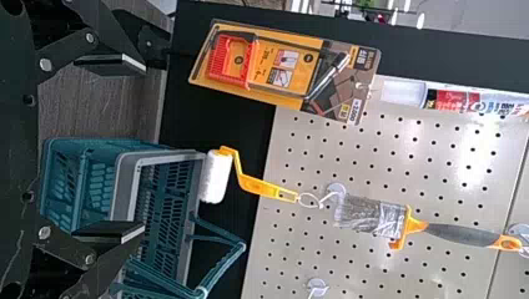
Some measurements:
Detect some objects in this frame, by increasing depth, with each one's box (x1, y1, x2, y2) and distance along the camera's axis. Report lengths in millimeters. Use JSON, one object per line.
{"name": "teal plastic basket", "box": [40, 138, 168, 233], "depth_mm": 348}
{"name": "packaged tool set", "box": [190, 20, 381, 125], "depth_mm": 393}
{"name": "metal pegboard", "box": [242, 101, 528, 299], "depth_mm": 432}
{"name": "metal pegboard hook", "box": [327, 183, 347, 202], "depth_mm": 476}

